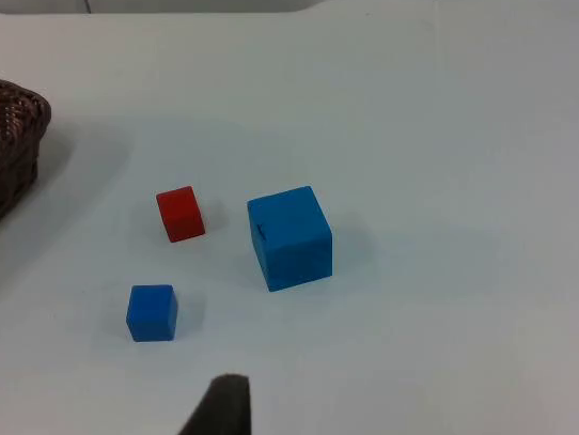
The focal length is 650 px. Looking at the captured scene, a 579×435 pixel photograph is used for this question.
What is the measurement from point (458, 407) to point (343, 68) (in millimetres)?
365

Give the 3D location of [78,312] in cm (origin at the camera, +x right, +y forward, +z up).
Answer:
(-15.3, 46.8, -6.9)

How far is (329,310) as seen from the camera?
0.458m

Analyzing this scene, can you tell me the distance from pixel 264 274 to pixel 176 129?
19.9 cm

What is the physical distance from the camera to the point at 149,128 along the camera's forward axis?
0.605 m

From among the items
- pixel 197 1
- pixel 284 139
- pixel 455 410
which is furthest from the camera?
pixel 197 1

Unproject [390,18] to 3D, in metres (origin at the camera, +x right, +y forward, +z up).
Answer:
(0.107, 0.705, 0.210)

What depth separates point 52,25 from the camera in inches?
28.92

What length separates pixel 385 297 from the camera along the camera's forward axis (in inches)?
18.21

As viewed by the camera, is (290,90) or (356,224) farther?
(290,90)

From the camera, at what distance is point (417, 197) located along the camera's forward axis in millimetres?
527

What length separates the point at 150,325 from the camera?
1.422 feet

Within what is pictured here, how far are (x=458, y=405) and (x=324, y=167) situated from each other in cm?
23.4

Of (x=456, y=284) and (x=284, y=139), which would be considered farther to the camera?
(x=284, y=139)

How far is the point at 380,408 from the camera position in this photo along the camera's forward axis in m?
0.406

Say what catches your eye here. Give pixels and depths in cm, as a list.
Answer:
- small blue cube [152, 312]: 43.1 cm

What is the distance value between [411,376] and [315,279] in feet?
0.328

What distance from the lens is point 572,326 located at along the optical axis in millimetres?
439
